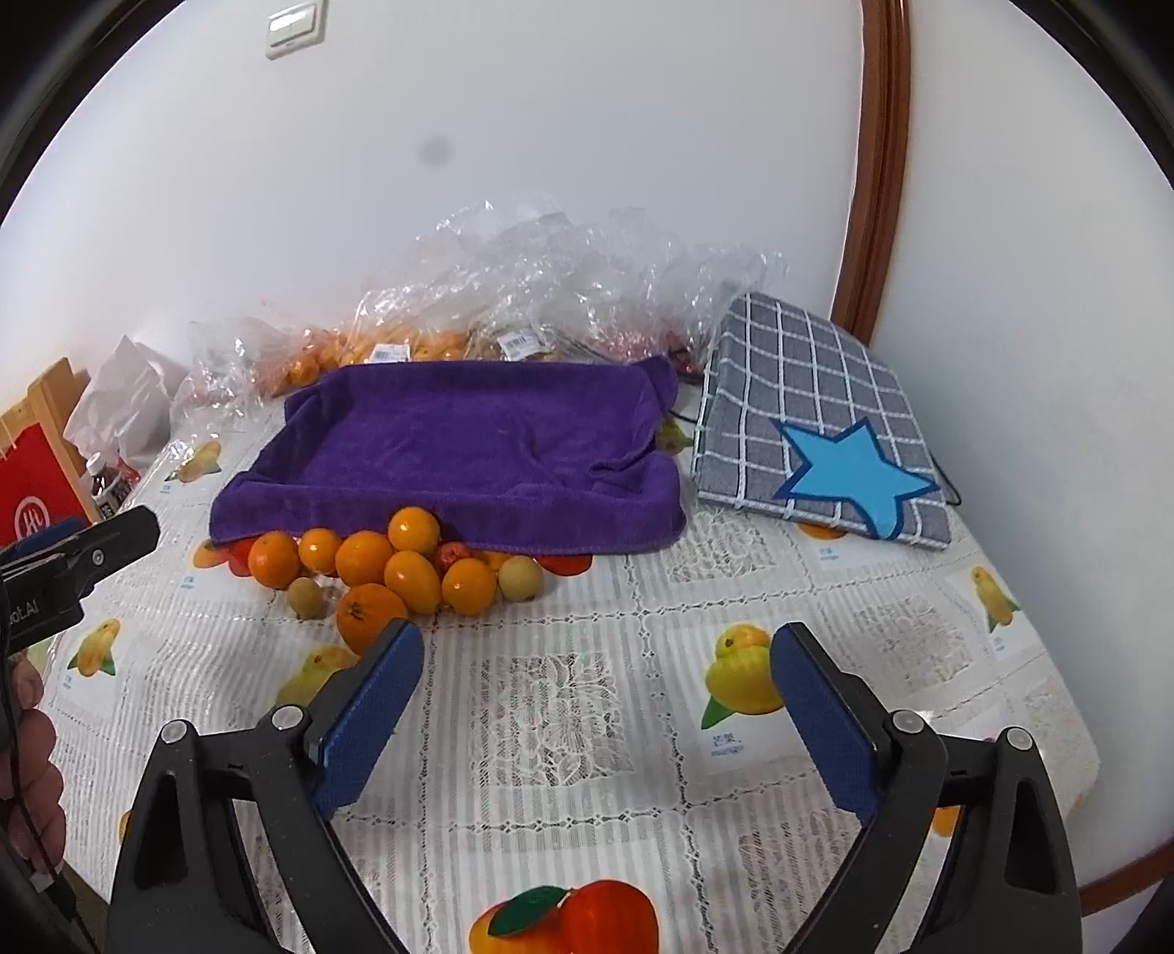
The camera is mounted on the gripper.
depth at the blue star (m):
0.350
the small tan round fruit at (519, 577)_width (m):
0.027
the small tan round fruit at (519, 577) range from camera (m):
0.258
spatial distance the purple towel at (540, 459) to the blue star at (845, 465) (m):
0.262
